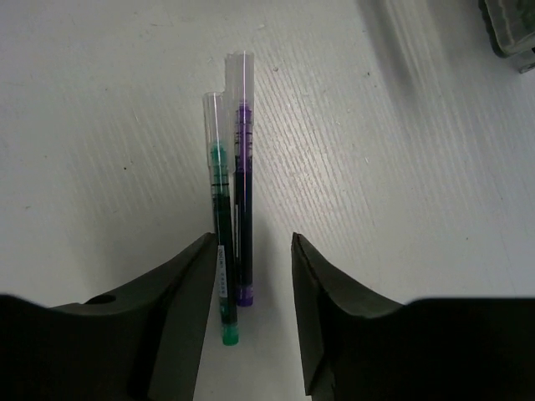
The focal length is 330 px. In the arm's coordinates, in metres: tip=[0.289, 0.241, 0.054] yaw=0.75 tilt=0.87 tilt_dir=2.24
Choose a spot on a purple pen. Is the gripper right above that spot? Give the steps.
Purple pen: at (242, 184)
Where the gripper would land: (250, 233)
Offset right in the picture ~ -0.005 m
Offset up in the picture ~ 0.027 m
Picture right, in the arm's axes = (cos(yaw), sin(yaw)) = (cos(0.75), sin(0.75)) = (0.732, 0.682)
Picture up, in the arm's axes = (-sin(yaw), cos(yaw)) = (-0.682, 0.732)
Move = offset right * picture right + offset up * picture up = -0.005 * (0.732, 0.682) + 0.027 * (-0.682, 0.732) = (-0.022, 0.016) m
Target = tip + move = (0.289, 0.241) + (-0.022, 0.016) = (0.267, 0.257) m
Length of the move = sqrt((-0.022)**2 + 0.016**2) = 0.027 m
Lined up (within 0.02 m)? 0.027 >= 0.02, so no
